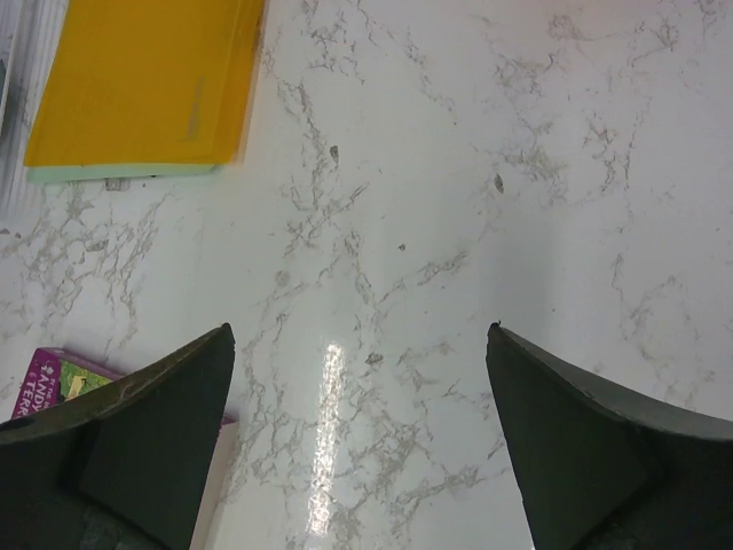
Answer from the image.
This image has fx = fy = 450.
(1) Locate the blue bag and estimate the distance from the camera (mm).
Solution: Can't see any blue bag
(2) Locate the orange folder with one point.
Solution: column 144, row 80
